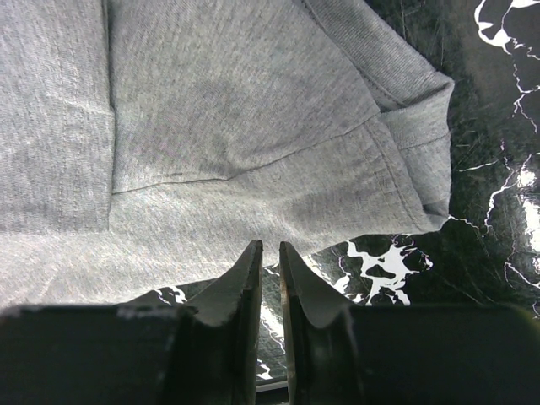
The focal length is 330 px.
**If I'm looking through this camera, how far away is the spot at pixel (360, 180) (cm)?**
Roughly 12.7 cm from the viewpoint.

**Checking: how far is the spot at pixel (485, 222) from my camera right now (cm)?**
The camera is 16.6 cm from the spot at pixel (485, 222).

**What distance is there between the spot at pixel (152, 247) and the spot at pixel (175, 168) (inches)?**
~2.3 in

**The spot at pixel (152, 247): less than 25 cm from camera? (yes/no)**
yes

